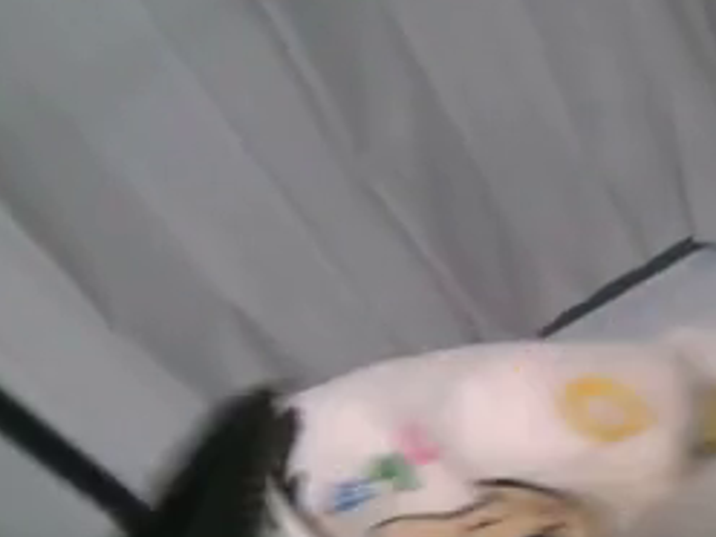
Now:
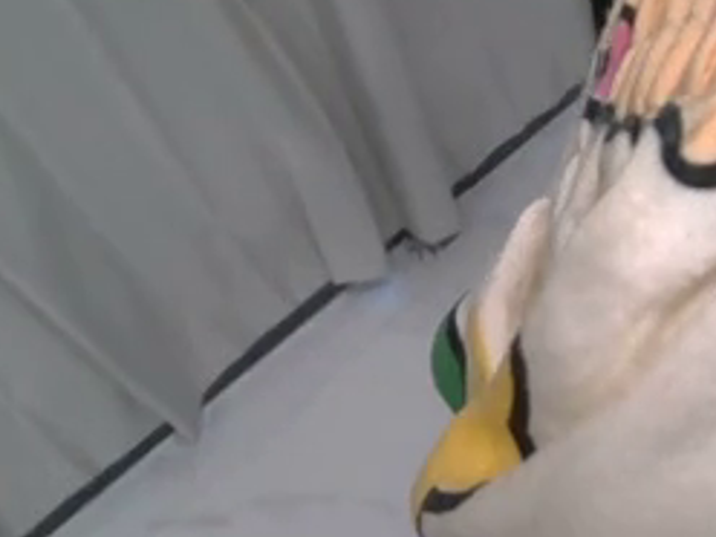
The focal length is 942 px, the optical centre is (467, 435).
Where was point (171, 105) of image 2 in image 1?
[569, 45]
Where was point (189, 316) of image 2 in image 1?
[543, 254]
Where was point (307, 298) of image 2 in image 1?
[662, 252]
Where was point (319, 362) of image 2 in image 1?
[661, 321]
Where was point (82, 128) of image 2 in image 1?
[479, 63]
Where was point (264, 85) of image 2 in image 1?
[667, 31]
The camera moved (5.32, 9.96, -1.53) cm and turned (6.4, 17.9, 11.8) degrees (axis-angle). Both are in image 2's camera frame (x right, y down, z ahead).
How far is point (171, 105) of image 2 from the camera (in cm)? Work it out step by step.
Match in image 1: (569, 45)
Lens distortion: small
Without the rotation = (569, 45) rotated by (-6.4, -17.9, -11.8) degrees = (204, 172)
Parallax in y = 172 − 105 = 67 px
Pixels from centre = 172 − 435 = -263 px
Depth = (focal length × move down − pixels from centre × move ahead) / parallax = (942 × 9.96 − (-263) × (-1.53)) / 67 = (9382.32 − 402.39) / 67 = 8979.93 / 67 = 134.0 cm
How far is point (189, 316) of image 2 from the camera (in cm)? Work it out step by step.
Match in image 1: (543, 254)
Lens distortion: small
Without the rotation = (543, 254) rotated by (-6.4, -17.9, -11.8) degrees = (219, 377)
Parallax in y = 377 − 316 = 61 px
Pixels from centre = 377 − 435 = -58 px
Depth = (focal length × move down − pixels from centre × move ahead) / parallax = (942 × 9.96 − (-58) × (-1.53)) / 61 = (9382.32 − 88.74) / 61 = 9293.58 / 61 = 152.4 cm
